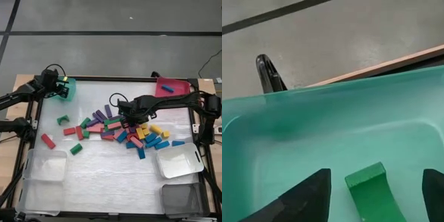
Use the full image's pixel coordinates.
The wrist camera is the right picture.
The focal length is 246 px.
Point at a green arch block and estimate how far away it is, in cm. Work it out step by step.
Pixel: (379, 212)
Opposite edges: (361, 220), (396, 202)
Apparent size = √((396 - 361)² + (220 - 202)²) = 39 px
Real size ≈ 2.9 cm
Distance from the camera = focal length × real size / apparent size = 246 × 2.9 / 39 = 18.3 cm
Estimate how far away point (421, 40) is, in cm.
128.0
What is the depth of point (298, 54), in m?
1.369
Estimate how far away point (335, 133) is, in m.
0.226
